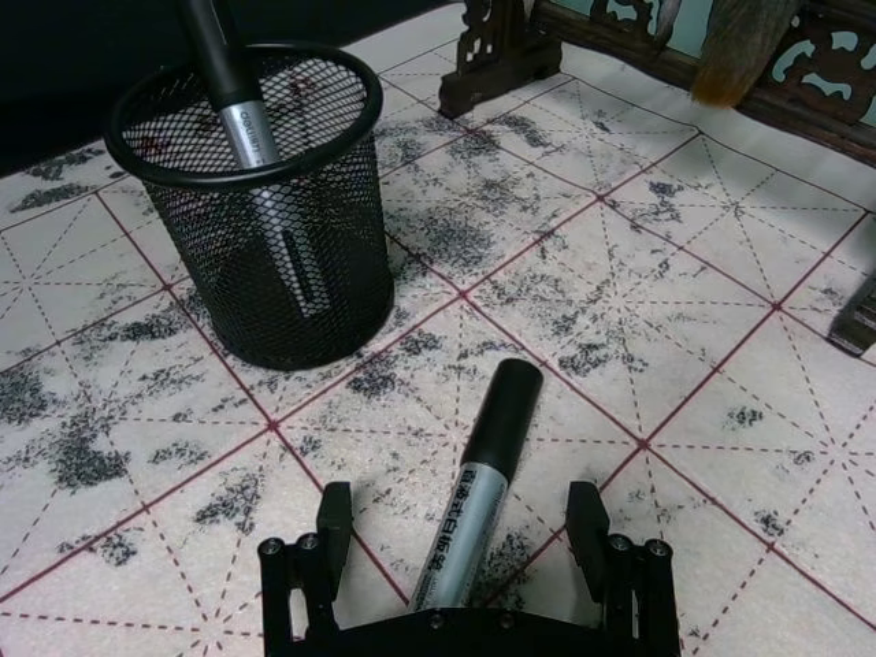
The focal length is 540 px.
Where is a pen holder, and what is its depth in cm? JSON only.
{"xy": [253, 207], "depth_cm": 16.0}
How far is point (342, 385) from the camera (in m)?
0.220
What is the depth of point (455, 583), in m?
0.158
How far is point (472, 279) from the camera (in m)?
0.256
